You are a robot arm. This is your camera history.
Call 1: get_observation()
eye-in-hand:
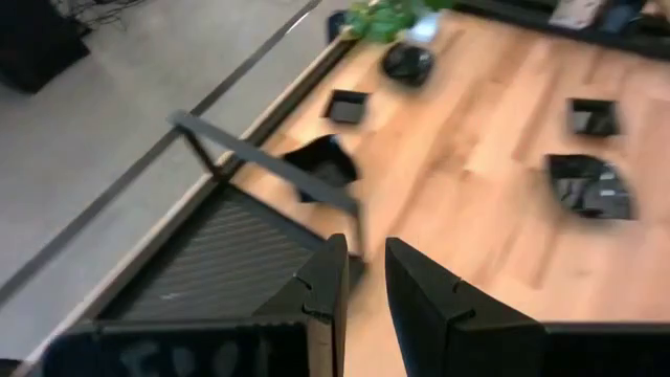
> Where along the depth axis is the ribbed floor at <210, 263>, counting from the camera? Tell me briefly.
418 mm from the camera.
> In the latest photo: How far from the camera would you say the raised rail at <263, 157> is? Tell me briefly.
I'd say 301 mm.
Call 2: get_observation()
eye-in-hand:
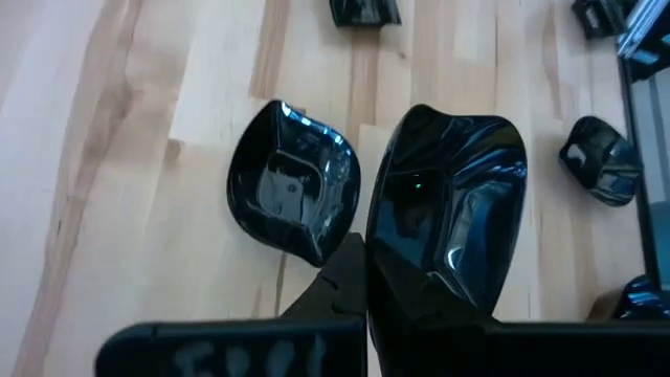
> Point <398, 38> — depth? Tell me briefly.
298 mm from the camera.
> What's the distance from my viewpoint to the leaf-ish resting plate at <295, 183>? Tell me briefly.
That's 220 mm.
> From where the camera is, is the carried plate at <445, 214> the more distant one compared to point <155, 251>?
No.
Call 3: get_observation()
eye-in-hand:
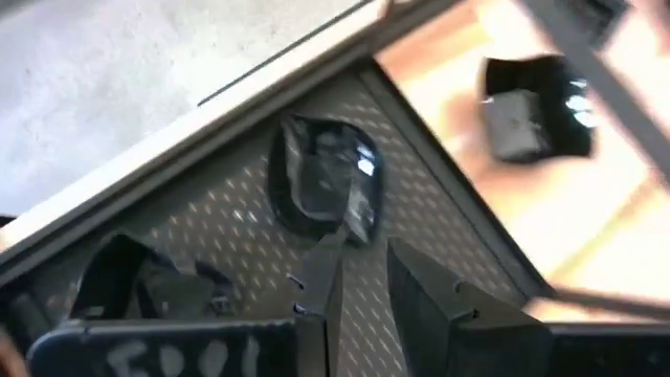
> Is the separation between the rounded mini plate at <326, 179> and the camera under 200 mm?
No.
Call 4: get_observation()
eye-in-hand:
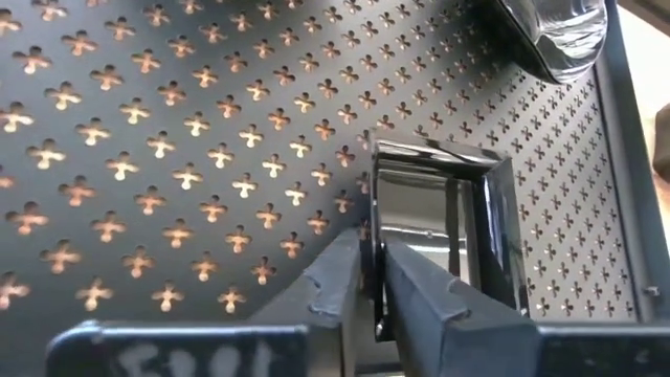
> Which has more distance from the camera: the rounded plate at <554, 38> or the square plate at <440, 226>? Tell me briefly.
It's the rounded plate.
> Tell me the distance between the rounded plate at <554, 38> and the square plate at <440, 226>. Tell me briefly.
About 103 mm apart.
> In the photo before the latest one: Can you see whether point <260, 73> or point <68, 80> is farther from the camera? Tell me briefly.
Point <68, 80> is further away.
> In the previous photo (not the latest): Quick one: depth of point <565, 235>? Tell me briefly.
The camera is 278 mm from point <565, 235>.
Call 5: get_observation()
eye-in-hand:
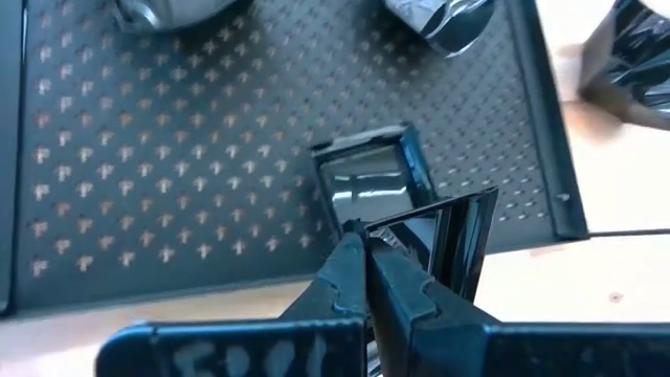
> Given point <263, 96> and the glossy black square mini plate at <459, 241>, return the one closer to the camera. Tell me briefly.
The glossy black square mini plate at <459, 241> is closer to the camera.
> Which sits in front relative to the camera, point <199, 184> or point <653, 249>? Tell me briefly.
Point <199, 184> is closest.
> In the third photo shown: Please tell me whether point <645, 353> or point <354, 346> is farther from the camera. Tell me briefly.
Point <354, 346> sits farther back.
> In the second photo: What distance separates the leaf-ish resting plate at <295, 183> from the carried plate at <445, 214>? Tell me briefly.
Around 119 mm.
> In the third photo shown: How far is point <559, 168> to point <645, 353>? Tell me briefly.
Estimated: 298 mm.
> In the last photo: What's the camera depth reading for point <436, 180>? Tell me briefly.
Roughly 200 mm.
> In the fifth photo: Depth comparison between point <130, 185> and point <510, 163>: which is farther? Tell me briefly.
Point <510, 163> is farther.
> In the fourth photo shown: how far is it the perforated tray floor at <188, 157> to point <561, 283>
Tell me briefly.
About 159 mm.
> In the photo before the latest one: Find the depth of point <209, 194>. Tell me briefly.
96 mm, roughly.
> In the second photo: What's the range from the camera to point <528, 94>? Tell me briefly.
Depth: 336 mm.
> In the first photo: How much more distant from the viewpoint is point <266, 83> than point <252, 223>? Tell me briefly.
Point <266, 83> is 1449 mm farther back.
